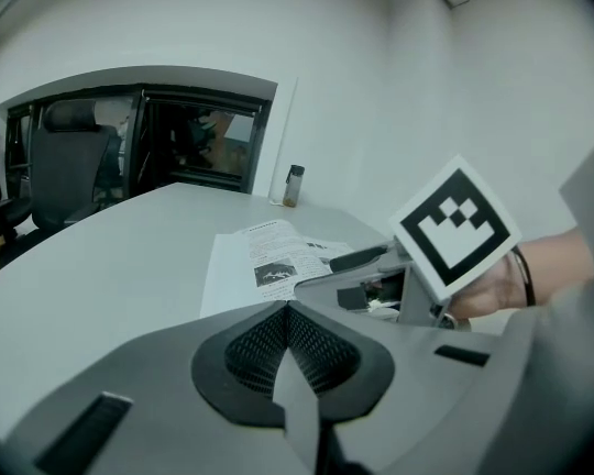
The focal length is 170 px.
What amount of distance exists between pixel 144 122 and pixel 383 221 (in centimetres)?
166.1

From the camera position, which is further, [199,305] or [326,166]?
[326,166]

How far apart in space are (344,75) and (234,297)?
3.849ft

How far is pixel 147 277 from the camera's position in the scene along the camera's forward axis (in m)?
0.176

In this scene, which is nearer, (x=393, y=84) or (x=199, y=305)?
(x=199, y=305)

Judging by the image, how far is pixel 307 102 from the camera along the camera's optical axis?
727mm

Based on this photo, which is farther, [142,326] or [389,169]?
[389,169]

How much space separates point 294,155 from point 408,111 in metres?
0.635

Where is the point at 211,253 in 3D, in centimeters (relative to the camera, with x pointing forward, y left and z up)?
(27.8, 15.3, -3.1)

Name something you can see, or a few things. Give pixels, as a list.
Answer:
- dark band (528, 276)

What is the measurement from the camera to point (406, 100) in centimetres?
60.2

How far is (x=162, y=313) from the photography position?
144mm

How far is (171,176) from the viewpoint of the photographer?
129.1cm

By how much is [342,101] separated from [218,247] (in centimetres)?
100.3

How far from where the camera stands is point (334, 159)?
895 mm

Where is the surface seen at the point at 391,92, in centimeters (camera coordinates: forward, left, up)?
(69.1, -56.0, 81.3)

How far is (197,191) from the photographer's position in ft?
2.088

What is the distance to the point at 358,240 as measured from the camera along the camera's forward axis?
56.8 cm
